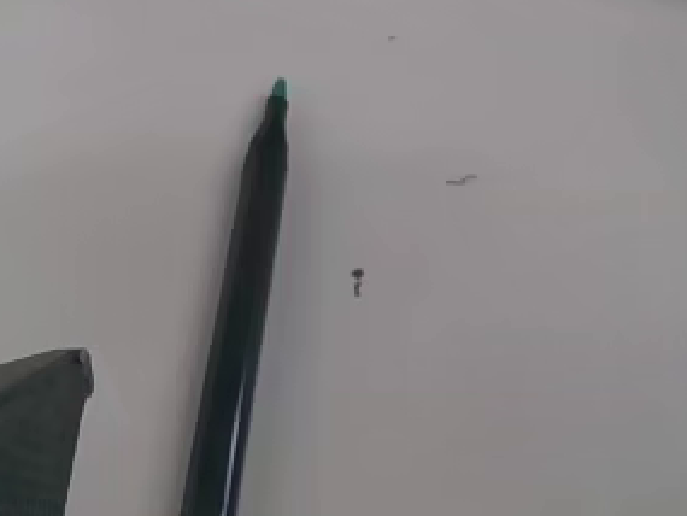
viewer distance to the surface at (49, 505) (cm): 8.9
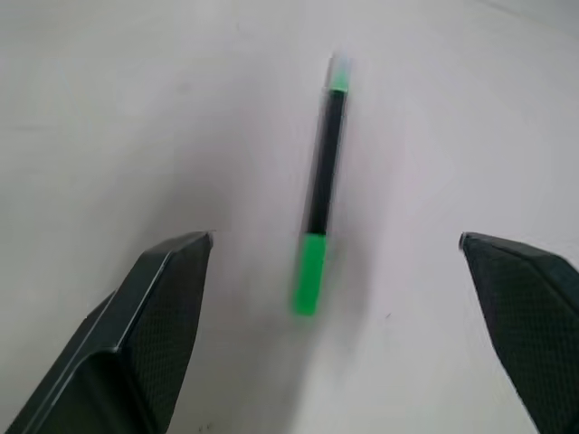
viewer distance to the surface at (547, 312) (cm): 6.7
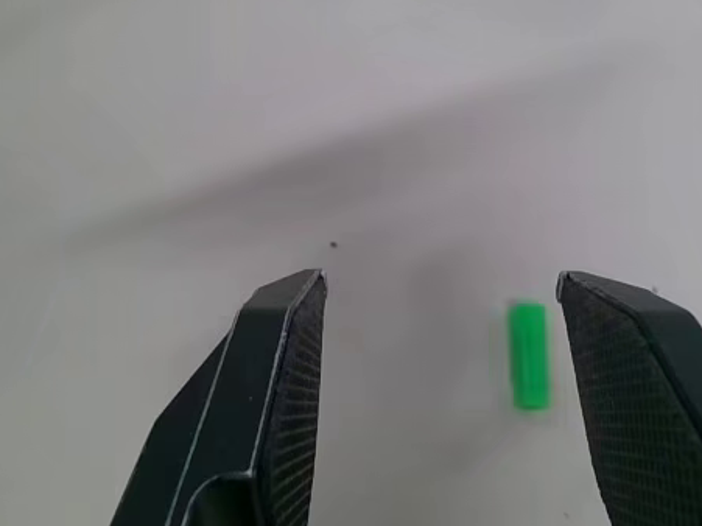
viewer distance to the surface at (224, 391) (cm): 6.7
